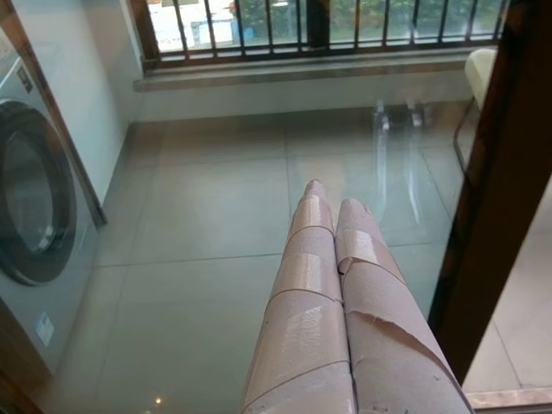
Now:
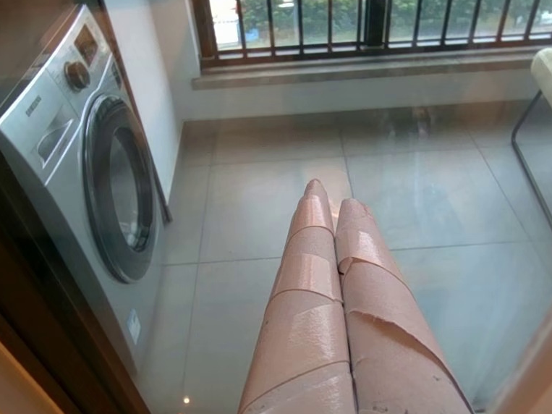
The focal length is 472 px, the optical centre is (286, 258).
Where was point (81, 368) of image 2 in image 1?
out of view
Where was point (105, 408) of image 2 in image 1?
out of view
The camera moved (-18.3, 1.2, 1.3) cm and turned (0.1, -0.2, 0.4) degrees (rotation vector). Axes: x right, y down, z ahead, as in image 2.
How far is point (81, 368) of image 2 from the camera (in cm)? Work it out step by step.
Match in image 1: out of view, so can't triangulate
Depth by eye ≈ 61.2 cm
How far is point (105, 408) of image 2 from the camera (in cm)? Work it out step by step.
Match in image 1: out of view, so can't triangulate
Depth by eye ≈ 70.3 cm
